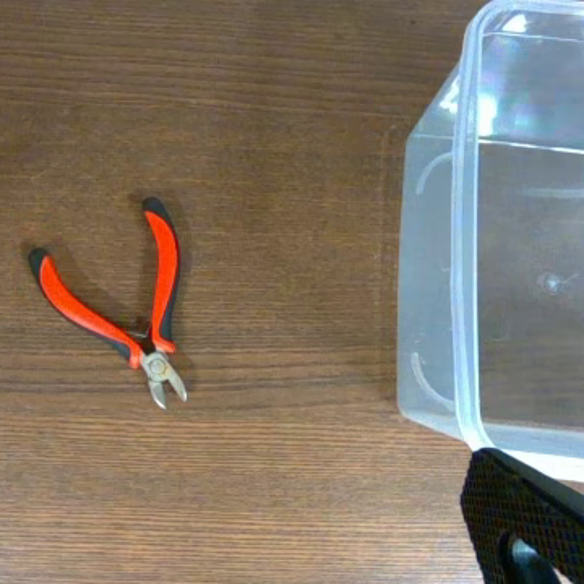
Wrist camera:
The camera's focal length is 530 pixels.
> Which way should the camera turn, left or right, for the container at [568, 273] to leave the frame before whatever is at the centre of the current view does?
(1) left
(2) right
(1)
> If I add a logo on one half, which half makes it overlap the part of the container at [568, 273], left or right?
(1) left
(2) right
(2)
